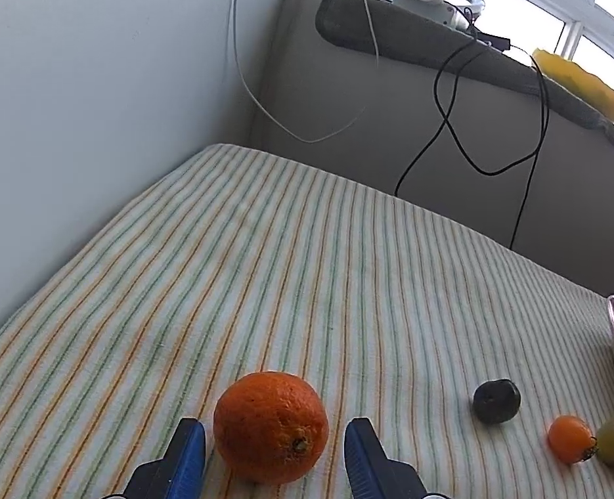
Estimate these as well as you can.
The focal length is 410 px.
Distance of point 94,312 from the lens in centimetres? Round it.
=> 16 cm
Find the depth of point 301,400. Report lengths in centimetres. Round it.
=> 12 cm
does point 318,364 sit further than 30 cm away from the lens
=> no
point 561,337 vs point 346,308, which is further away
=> point 561,337
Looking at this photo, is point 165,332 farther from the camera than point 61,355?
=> yes
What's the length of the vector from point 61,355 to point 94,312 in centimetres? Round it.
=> 3 cm
